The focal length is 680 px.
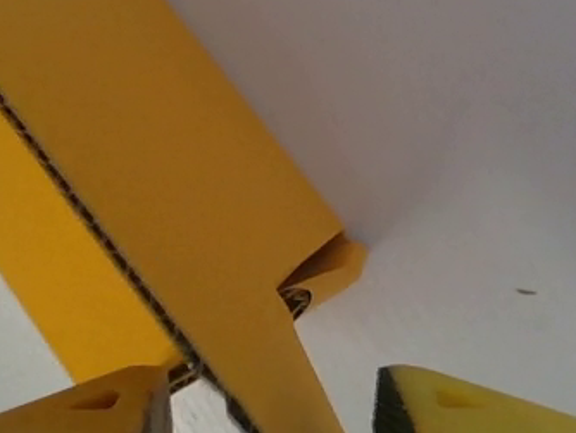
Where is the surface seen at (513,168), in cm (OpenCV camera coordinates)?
(6.8, -1.5, 20.5)

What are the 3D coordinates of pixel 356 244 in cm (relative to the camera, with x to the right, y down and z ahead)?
(2.1, 0.8, 21.4)

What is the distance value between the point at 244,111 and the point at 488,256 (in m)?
0.087

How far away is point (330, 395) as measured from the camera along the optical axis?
0.220 metres

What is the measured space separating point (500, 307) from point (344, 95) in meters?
0.081

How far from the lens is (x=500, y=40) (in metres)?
0.204

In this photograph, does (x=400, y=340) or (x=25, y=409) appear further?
(x=400, y=340)

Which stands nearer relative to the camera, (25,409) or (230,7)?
(25,409)

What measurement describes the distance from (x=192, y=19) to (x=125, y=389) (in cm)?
16.6

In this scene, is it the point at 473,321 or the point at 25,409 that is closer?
the point at 25,409

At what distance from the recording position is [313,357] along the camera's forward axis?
0.221 m

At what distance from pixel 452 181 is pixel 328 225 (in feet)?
0.135

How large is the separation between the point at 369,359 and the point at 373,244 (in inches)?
1.42

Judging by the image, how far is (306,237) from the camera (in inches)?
7.01

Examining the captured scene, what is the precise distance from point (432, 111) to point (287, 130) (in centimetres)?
4.7

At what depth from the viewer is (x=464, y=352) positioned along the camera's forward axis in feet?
0.691

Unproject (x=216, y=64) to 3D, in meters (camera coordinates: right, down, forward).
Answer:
(-0.024, -0.051, 0.223)

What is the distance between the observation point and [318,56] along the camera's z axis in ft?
0.710

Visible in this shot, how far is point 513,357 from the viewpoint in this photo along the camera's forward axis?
0.681ft

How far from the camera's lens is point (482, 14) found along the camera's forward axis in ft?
0.673

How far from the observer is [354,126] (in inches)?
8.46
